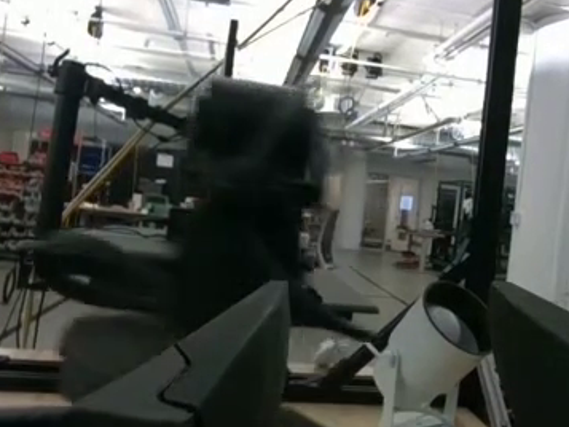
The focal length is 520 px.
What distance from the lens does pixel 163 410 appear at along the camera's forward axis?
59mm

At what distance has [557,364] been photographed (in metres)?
0.07

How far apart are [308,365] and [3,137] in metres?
5.01

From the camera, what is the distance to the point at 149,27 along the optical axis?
4.91 meters

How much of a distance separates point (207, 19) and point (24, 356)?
4146 millimetres

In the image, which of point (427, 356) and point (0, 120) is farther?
point (0, 120)

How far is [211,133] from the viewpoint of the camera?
220 millimetres

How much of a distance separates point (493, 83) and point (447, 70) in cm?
461.4

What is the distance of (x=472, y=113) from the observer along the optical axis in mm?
5061

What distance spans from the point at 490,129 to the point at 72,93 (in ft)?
2.84

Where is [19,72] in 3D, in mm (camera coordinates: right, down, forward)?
(-2393, -1290, 4992)

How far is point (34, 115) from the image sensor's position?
500.2cm

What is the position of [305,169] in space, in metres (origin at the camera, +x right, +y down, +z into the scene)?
(0.010, -0.019, 0.223)

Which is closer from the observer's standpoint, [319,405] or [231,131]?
[231,131]

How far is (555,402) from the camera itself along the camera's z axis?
0.244 ft

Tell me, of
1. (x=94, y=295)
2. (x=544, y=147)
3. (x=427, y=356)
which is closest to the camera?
(x=94, y=295)

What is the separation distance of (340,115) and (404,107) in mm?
671

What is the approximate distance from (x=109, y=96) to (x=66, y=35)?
4213 mm

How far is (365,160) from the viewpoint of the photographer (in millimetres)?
5384

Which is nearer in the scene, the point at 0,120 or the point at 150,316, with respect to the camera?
the point at 150,316

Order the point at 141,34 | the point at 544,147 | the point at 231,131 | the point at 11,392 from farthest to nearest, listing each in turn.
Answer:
the point at 141,34 > the point at 544,147 > the point at 11,392 > the point at 231,131

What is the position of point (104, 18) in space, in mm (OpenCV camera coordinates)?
(-1600, -1757, 4834)

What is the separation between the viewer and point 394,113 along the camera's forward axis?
17.345ft
